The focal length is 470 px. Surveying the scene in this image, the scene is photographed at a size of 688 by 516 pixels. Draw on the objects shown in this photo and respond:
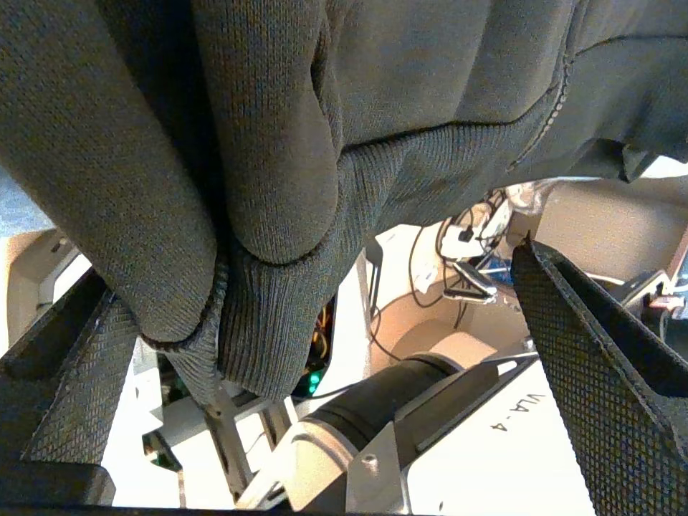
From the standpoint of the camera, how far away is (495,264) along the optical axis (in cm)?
152.9

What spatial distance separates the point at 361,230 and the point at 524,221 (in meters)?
1.460

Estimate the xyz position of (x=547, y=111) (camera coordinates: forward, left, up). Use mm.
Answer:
(193, -79, 57)

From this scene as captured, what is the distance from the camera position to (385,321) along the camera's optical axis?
128.8 centimetres

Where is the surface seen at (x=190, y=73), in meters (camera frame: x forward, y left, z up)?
(0.086, 0.029, 0.035)

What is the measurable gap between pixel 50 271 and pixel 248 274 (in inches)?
16.41

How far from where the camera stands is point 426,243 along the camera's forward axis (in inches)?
49.50

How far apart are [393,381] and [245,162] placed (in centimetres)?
38.6

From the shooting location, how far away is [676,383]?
0.286 feet

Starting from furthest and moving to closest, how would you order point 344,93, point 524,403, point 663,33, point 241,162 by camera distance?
1. point 524,403
2. point 663,33
3. point 344,93
4. point 241,162

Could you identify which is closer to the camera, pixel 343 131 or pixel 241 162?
pixel 241 162

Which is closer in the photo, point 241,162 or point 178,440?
point 241,162

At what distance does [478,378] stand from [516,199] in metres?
1.172

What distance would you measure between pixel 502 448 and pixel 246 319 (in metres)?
0.270

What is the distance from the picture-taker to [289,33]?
0.075 m

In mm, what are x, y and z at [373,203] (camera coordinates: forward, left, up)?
(157, -9, 18)

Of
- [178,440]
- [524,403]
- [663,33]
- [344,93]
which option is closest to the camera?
[344,93]

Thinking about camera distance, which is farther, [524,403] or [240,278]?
[524,403]

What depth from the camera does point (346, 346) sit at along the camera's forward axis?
2.512ft

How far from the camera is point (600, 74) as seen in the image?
24.1 cm

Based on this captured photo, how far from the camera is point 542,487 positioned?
0.291 m

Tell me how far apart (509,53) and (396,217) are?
0.223ft

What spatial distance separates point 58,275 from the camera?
0.427 meters
